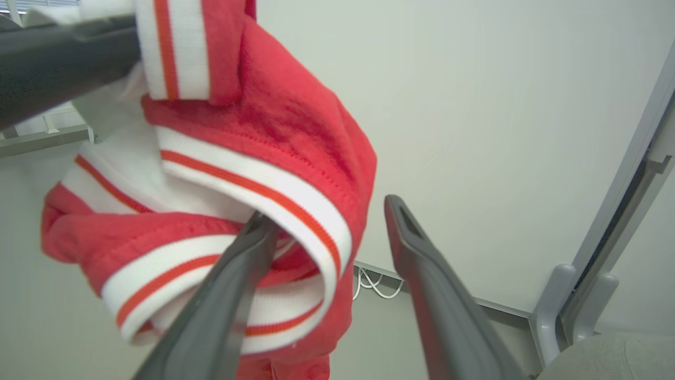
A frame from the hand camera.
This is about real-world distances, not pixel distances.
Operator: Determine the distance from the spot at pixel x=125, y=354 to the spot at pixel x=69, y=334. Answer in a sentence.
Robot: The spot at pixel x=69, y=334 lies at a distance from the spot at pixel x=125, y=354 of about 183 mm.
Operator: Along the viewing direction, how far away is the spot at pixel x=364, y=351? Answer in a sentence.
Robot: The distance from the camera to the spot at pixel x=364, y=351 is 603 mm.
Operator: Checking: how far is the spot at pixel x=598, y=69 from my camera right now? Answer in a sentence.
Robot: From where the picture was taken, the spot at pixel x=598, y=69 is about 404 mm away.
Operator: Find the distance between the spot at pixel x=597, y=135 and the camera. Answer in a sentence.
Robot: From the lens, the spot at pixel x=597, y=135 is about 438 mm away.
